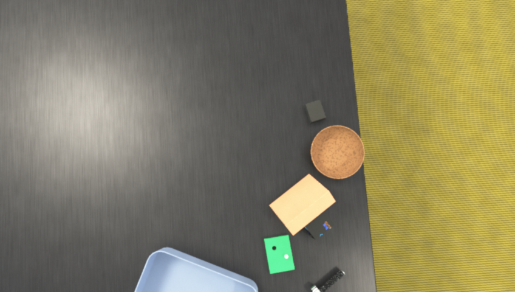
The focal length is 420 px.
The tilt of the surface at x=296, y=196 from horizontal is 55°.
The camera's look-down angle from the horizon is 82°.
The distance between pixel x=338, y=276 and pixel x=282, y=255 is 5 in.
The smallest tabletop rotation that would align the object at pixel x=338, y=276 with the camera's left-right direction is 39°.
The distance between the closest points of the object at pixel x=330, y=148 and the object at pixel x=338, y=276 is 8 in.
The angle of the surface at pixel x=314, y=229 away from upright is 90°.
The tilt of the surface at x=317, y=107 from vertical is 90°.
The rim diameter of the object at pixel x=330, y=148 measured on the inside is 5 in.
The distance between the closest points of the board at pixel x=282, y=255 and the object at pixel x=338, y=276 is 2 in.
